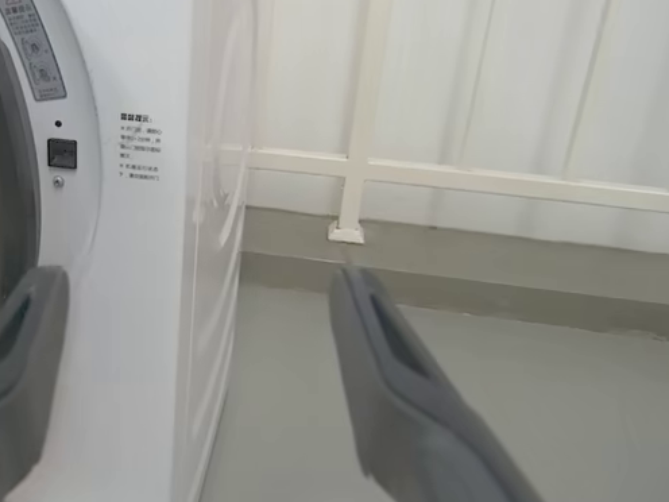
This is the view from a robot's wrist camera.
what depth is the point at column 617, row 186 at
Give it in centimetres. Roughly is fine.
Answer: 127
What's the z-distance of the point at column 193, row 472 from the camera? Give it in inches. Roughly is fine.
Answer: 25
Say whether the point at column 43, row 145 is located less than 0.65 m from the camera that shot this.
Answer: yep
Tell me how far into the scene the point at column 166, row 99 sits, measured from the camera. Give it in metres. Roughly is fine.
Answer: 0.40
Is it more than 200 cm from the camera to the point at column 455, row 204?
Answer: nope
